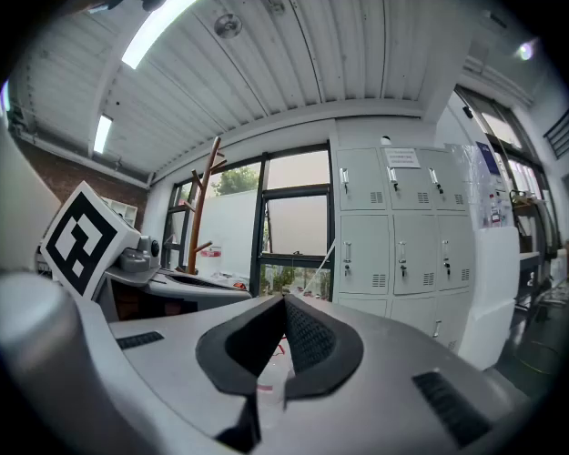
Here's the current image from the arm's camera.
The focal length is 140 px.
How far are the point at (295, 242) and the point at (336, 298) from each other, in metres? 1.05 m
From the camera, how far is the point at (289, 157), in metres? 1.84 m
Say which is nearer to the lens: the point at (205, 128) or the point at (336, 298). The point at (336, 298)
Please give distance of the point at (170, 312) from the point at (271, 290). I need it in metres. 1.75 m
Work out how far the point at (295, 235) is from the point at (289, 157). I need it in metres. 1.11 m
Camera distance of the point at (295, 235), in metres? 1.69 m
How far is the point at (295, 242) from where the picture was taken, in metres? 1.68 m
